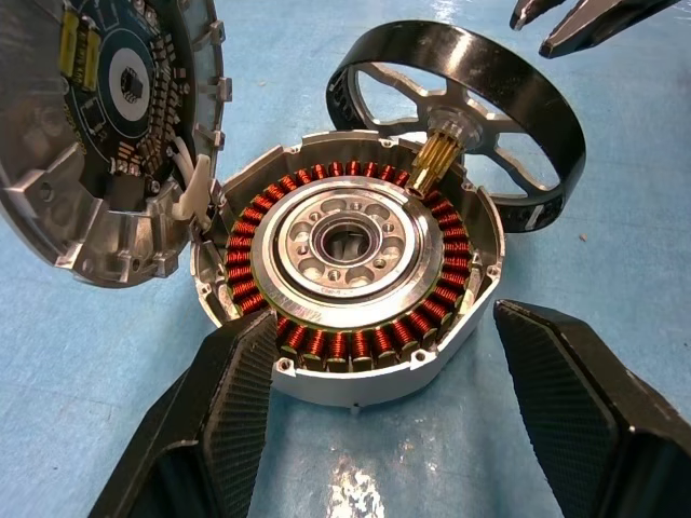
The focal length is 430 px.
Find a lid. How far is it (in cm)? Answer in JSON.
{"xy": [471, 64], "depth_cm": 10.7}
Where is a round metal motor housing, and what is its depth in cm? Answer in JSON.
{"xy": [349, 389], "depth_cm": 10.3}
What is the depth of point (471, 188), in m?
0.13
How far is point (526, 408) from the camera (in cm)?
9.4
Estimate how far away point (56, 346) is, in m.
0.14
